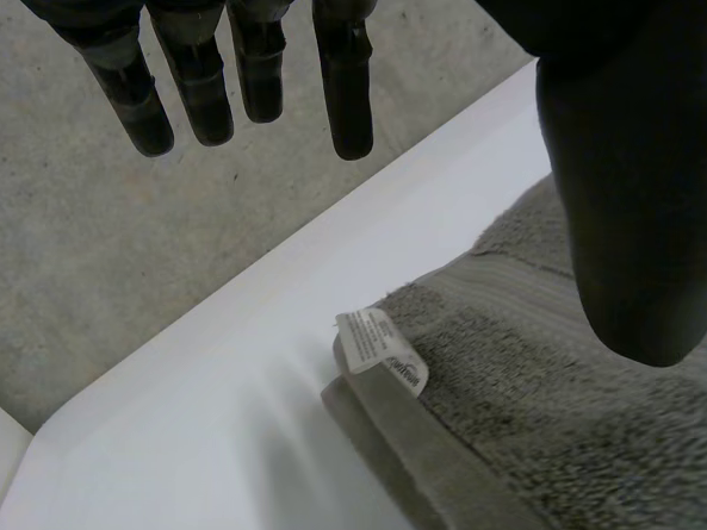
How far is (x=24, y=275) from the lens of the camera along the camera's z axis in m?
0.50

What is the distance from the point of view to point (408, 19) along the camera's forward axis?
627 millimetres

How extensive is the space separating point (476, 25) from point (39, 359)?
707mm

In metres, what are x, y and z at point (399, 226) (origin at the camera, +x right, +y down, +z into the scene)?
(0.047, -0.038, 0.470)

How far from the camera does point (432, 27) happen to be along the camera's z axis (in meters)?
0.64

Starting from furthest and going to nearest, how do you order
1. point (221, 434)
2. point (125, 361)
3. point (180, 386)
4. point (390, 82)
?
point (390, 82) → point (125, 361) → point (180, 386) → point (221, 434)

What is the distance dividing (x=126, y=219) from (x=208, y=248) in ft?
0.31

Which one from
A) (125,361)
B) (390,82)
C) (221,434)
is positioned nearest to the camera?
(221,434)

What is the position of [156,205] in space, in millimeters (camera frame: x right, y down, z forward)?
(-227, -69, 539)

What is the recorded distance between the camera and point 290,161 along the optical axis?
593mm

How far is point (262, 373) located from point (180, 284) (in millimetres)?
245

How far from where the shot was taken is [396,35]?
623mm

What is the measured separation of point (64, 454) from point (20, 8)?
1.410ft

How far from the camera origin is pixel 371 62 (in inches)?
24.23

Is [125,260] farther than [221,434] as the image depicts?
Yes

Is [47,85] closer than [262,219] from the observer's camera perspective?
Yes

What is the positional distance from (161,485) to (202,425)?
0.05 metres

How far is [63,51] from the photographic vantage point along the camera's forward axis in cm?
47.7

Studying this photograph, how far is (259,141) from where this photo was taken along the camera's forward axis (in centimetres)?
57.4

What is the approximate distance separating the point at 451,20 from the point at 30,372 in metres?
0.69

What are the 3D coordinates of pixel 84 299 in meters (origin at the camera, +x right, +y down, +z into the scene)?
(-0.303, 0.039, 0.522)

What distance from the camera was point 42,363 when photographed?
51.5 centimetres

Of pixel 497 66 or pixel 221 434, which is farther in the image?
pixel 497 66
